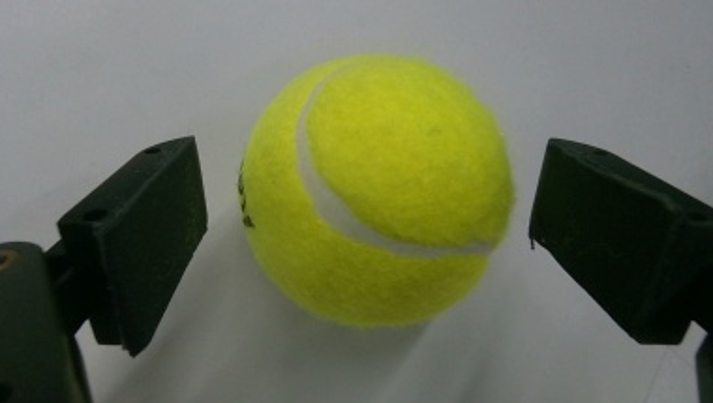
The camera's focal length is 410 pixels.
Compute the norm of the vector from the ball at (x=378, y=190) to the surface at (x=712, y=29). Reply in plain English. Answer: Just about 25.6 cm.
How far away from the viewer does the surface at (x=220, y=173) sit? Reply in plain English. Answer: 12.9 cm, roughly.
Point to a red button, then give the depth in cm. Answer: I can't answer that: there isn't a red button in the photo.
